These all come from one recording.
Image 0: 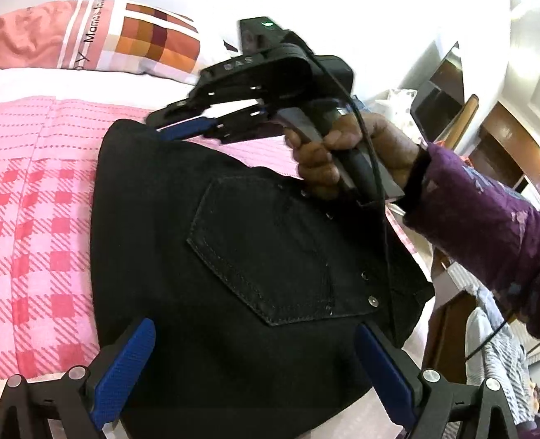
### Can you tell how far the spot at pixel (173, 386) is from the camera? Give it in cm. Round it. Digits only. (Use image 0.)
8

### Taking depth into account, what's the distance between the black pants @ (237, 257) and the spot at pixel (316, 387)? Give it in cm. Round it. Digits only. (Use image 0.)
8

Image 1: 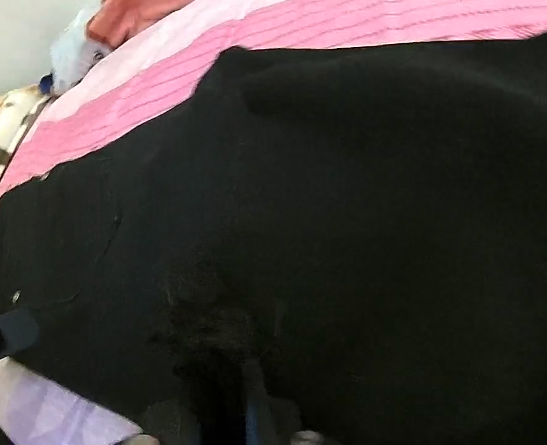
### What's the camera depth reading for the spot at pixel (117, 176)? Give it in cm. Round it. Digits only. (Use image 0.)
14

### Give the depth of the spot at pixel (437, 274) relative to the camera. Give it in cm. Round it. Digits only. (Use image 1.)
11

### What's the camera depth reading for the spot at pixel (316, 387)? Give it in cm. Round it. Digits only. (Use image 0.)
11

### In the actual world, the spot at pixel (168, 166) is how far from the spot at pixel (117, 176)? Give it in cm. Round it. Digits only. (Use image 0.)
4

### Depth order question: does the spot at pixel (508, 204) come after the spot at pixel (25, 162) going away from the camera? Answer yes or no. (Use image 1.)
No

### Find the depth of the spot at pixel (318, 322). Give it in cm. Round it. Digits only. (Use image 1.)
13

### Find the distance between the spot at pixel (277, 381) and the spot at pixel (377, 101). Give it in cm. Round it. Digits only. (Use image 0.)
116

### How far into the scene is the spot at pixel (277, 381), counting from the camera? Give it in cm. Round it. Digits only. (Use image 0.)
10

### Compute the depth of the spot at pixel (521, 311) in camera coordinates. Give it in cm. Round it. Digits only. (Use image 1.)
9

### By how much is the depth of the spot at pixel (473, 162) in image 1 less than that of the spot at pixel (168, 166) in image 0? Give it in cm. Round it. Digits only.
4

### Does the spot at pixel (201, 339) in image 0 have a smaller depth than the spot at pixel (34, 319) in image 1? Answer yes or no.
Yes

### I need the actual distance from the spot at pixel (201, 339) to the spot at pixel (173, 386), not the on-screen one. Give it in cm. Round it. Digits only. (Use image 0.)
3

